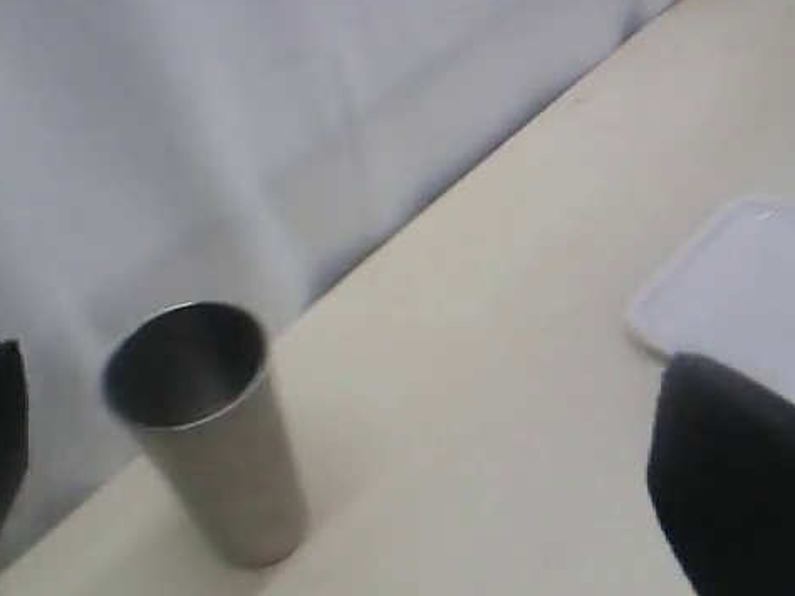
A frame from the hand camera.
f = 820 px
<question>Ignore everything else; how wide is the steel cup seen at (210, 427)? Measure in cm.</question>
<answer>6.9 centimetres.</answer>
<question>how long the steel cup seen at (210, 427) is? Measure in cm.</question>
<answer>15.1 centimetres.</answer>
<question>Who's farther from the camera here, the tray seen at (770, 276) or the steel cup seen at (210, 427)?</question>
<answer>The tray.</answer>
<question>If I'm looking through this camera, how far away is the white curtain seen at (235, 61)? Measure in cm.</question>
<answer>53.1 centimetres.</answer>
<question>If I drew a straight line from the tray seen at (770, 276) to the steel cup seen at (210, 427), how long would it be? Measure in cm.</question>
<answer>41.9 centimetres.</answer>
